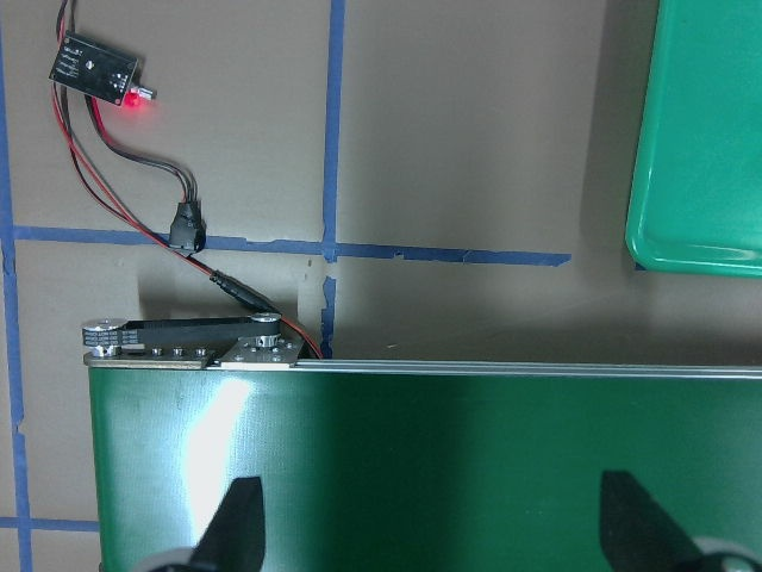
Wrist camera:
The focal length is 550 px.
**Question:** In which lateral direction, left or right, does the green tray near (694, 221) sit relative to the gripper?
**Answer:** right

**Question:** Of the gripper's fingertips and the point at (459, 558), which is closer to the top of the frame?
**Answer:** the gripper's fingertips

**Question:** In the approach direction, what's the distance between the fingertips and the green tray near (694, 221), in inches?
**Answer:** 10.8

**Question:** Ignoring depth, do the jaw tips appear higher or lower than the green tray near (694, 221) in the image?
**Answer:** lower

